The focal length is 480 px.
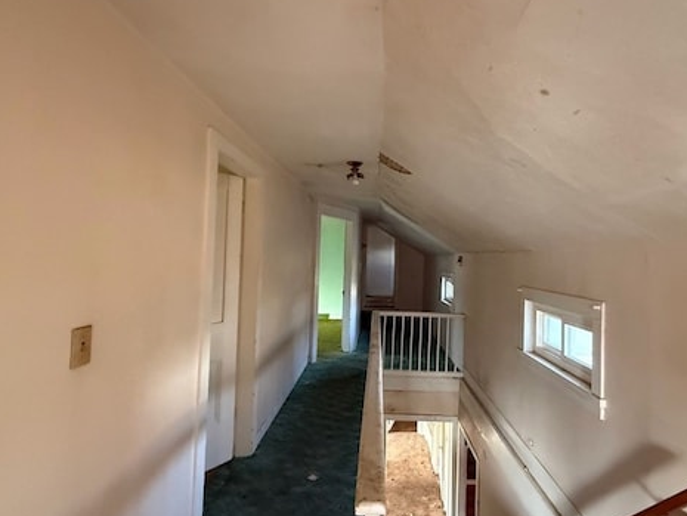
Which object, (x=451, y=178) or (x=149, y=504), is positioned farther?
(x=451, y=178)

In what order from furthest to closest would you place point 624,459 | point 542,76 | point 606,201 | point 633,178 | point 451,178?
1. point 451,178
2. point 624,459
3. point 606,201
4. point 633,178
5. point 542,76

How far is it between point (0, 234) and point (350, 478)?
99.3 inches

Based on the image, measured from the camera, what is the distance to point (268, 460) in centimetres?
332

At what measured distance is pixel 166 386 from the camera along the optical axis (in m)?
2.05

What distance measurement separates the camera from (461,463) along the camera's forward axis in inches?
218

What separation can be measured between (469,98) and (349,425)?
3.04 m

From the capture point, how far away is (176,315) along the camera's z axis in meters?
2.12

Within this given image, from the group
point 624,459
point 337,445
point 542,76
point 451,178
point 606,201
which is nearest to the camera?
point 542,76

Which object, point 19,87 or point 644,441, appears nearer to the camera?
point 19,87

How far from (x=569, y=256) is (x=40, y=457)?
2456 mm

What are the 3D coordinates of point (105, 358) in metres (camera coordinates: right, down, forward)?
(-0.73, 0.31, 1.58)

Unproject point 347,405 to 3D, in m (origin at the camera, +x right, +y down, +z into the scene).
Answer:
(0.06, 1.32, 4.35)

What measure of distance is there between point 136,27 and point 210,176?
0.84 meters

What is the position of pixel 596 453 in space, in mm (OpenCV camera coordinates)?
(1242, 954, 2277)

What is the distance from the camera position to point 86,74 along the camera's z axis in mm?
1408

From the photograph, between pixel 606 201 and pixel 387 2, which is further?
pixel 606 201

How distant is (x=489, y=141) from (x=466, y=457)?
4672mm

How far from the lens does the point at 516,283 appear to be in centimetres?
356

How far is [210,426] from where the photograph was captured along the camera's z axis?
320 cm

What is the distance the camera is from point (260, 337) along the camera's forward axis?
3.50 m

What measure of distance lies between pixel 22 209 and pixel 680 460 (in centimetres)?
216

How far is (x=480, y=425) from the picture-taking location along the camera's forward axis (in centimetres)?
455
